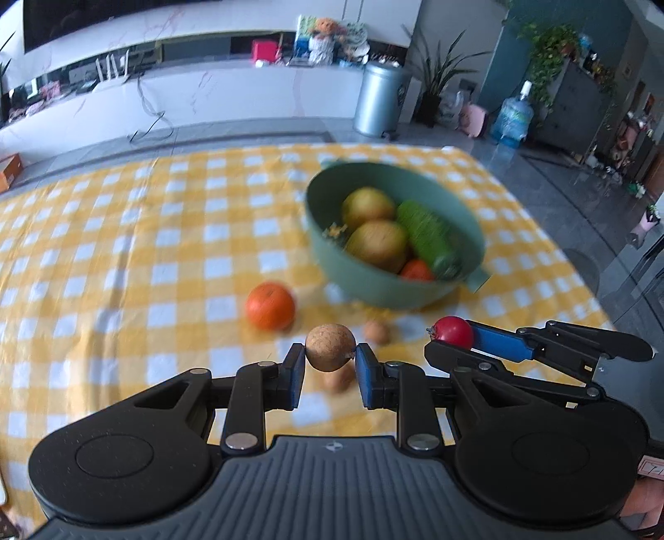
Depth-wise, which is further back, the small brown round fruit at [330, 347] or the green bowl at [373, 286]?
green bowl
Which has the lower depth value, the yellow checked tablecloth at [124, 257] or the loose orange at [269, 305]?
loose orange
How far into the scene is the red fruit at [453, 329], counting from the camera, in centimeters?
18.4
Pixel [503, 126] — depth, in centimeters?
198.8
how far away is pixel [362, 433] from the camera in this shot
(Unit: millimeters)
239
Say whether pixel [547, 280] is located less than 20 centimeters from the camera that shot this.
no
